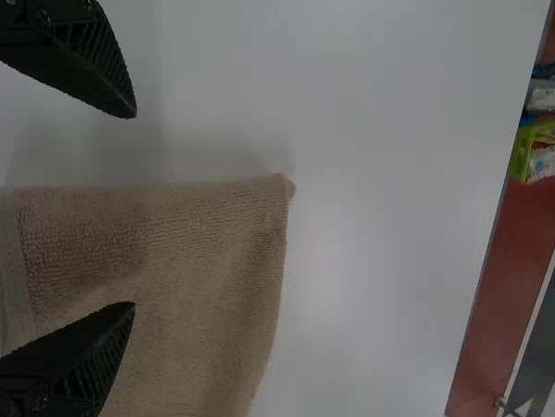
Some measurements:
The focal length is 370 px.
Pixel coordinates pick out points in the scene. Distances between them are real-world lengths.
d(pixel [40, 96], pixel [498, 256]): 255.6 cm.
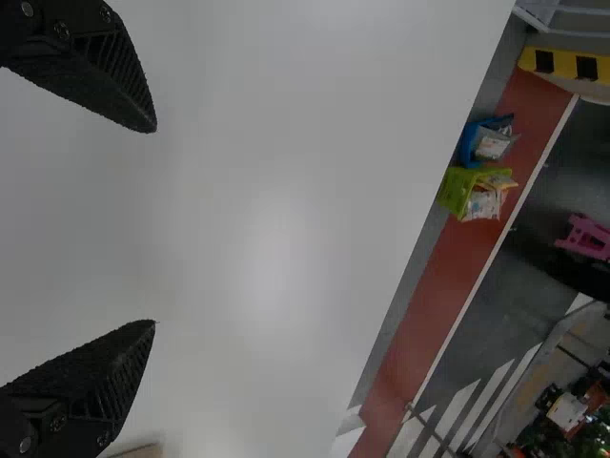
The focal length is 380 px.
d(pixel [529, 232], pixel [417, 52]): 332.5 cm.
